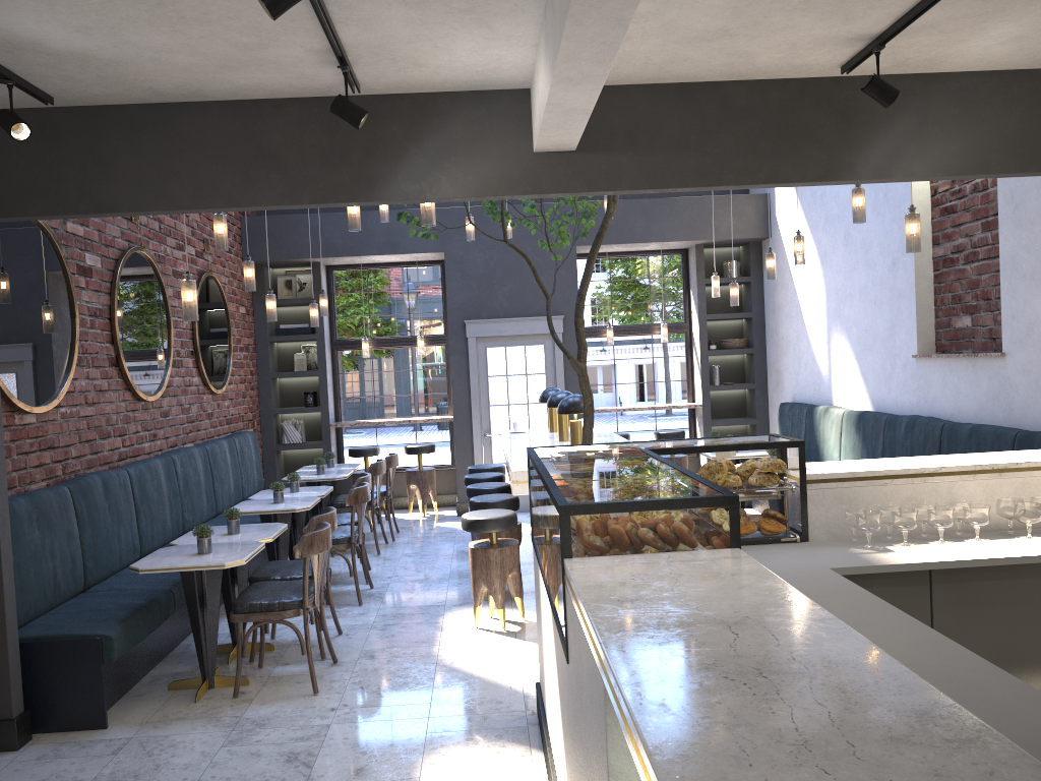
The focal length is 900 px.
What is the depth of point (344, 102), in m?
3.708
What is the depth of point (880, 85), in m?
3.804
